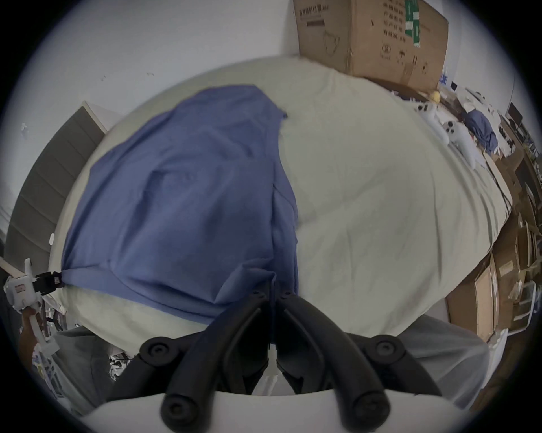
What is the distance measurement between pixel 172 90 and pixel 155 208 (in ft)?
2.615

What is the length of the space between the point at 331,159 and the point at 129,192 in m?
0.330

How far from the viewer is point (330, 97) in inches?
9.98

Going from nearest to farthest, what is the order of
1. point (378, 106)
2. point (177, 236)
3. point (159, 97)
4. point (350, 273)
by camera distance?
point (350, 273)
point (177, 236)
point (378, 106)
point (159, 97)

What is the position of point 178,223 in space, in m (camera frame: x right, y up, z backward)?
(-0.112, -0.008, -0.175)

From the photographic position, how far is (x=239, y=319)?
66mm

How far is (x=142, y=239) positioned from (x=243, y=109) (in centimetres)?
26.8

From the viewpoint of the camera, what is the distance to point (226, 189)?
0.182 m

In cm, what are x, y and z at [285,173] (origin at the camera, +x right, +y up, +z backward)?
(1.7, 4.9, -17.8)

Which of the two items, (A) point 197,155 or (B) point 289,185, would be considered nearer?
(B) point 289,185

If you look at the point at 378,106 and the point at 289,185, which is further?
the point at 378,106

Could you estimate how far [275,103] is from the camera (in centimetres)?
25.7

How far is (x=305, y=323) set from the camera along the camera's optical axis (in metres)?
0.061

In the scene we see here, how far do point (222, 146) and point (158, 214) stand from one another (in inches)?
5.21

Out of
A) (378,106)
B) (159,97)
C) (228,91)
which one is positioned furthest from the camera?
(159,97)

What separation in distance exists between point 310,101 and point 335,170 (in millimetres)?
189

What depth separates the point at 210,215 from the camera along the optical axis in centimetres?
17.4

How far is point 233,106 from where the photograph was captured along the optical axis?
0.253m

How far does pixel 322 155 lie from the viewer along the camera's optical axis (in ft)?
0.593

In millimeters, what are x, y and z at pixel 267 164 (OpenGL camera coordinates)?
(-4, 64, -189)

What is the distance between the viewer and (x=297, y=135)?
202 millimetres

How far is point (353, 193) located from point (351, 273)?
0.265 ft

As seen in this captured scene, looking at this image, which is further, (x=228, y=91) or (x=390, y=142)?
(x=228, y=91)
